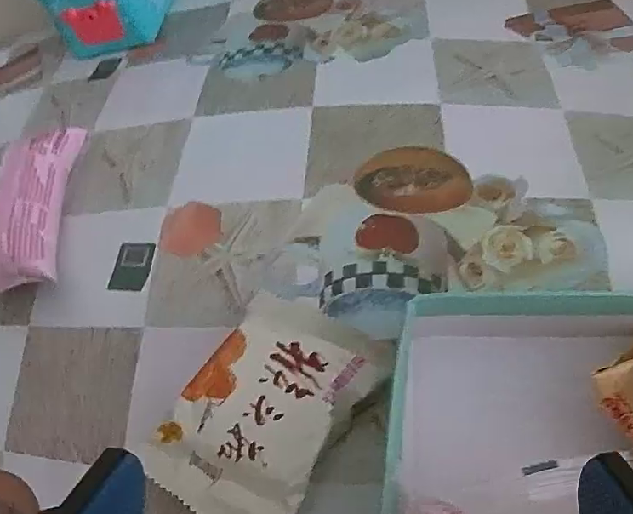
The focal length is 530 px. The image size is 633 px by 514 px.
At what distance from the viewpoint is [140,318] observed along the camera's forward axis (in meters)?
0.215

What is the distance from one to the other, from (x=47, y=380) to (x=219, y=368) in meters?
0.092

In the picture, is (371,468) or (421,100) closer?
(371,468)

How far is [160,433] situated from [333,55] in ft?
0.725

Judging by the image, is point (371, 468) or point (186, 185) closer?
point (371, 468)

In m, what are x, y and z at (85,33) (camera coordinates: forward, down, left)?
(0.309, -0.153, 0.158)

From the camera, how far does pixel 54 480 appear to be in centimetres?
18.3

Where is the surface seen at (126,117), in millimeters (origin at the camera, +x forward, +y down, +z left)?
(286, -83, 112)

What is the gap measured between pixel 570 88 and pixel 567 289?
0.129m

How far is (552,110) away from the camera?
0.807 ft

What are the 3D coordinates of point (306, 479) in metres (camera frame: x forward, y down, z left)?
(0.160, 0.072, 0.004)

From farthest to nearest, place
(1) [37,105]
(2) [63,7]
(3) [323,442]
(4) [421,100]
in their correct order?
1. (1) [37,105]
2. (2) [63,7]
3. (4) [421,100]
4. (3) [323,442]

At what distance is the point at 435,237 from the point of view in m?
0.215

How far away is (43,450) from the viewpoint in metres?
0.190

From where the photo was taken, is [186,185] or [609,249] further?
[186,185]

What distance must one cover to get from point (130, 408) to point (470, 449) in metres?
0.132

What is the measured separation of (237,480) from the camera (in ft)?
0.525

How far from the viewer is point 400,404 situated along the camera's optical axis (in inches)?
6.11

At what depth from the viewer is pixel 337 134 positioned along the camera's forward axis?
0.829 feet

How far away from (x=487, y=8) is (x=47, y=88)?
0.302 m

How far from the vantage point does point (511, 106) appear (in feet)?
0.819

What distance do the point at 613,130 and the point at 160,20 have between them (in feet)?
0.965

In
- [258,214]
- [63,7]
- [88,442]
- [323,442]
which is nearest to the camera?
[323,442]
